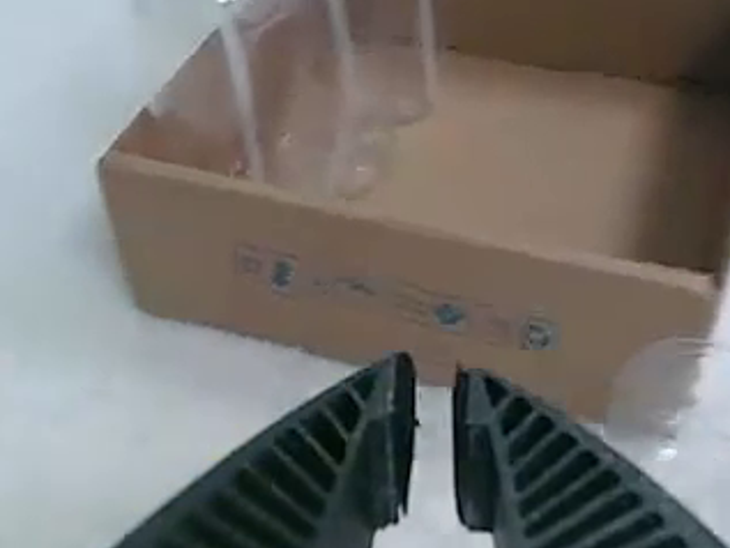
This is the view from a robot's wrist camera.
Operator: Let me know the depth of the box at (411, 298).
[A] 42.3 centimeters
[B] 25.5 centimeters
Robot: [B] 25.5 centimeters
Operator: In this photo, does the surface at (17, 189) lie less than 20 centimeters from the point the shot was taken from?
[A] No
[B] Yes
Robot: [A] No
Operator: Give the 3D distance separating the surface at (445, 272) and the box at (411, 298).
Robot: 1.5 centimeters
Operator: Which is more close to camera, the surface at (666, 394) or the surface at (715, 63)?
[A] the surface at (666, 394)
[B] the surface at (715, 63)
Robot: [A] the surface at (666, 394)
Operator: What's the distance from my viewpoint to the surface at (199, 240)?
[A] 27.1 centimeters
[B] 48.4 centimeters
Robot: [A] 27.1 centimeters
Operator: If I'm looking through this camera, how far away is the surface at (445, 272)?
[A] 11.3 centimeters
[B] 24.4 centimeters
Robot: [B] 24.4 centimeters
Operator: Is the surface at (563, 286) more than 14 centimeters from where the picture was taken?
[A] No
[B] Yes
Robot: [B] Yes
